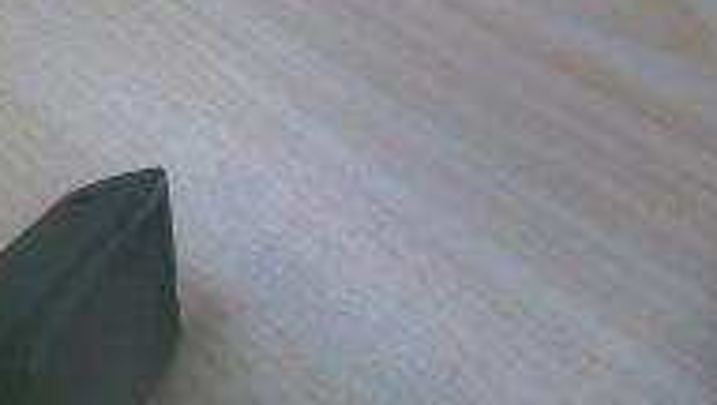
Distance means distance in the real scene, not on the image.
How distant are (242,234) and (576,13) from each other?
0.199 ft

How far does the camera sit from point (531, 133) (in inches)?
4.51

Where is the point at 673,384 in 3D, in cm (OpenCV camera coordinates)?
(3.8, 2.2, 9.8)

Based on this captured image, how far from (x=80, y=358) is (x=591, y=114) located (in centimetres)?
7.7

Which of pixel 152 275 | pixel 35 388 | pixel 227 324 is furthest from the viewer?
pixel 227 324

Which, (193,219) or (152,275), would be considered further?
(193,219)

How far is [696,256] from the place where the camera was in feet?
0.343

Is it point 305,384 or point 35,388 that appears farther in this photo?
point 305,384

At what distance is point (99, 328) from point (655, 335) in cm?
6.6

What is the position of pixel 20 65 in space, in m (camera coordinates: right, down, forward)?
(-0.051, -0.021, 0.127)

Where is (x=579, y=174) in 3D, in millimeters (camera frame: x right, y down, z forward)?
(31, -4, 111)

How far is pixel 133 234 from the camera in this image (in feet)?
0.264

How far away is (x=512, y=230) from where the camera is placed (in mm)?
108

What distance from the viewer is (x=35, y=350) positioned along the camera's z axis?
62 mm

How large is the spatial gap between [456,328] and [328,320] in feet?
0.053

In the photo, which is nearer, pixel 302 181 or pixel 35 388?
pixel 35 388

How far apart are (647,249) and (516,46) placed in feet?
0.120

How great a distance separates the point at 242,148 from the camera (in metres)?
0.117

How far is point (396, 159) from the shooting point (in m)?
0.115

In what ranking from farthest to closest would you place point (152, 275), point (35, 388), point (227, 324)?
point (227, 324), point (152, 275), point (35, 388)

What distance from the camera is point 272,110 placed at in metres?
0.120

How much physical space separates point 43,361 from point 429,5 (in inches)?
3.29

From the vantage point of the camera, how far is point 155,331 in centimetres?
9.5
